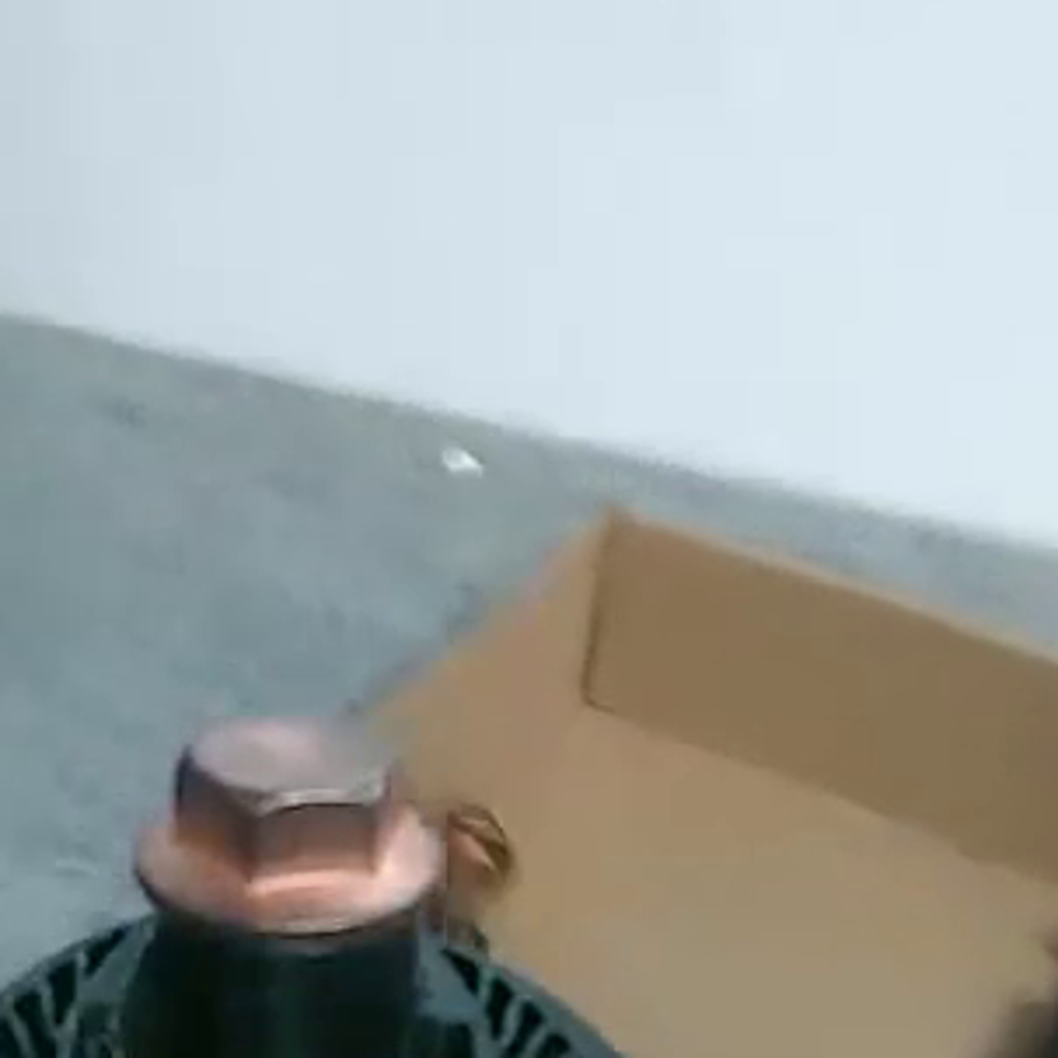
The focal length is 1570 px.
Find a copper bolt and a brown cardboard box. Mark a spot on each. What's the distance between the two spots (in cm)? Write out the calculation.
Copper bolt: pixel (291, 832), depth ≈ 10.2 cm
Brown cardboard box: pixel (818, 818), depth ≈ 33.2 cm
Offset in the image plane ≈ 10.1 cm
Depth offset = 33.2 − 10.2 = 23.0 cm
Straight-line distance = √(offset in the image plane² + depth offset²) = √(10.1² + 23.0²) = 25.1 cm
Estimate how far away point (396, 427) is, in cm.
48.7
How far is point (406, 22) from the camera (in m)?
0.446
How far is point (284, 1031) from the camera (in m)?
0.105
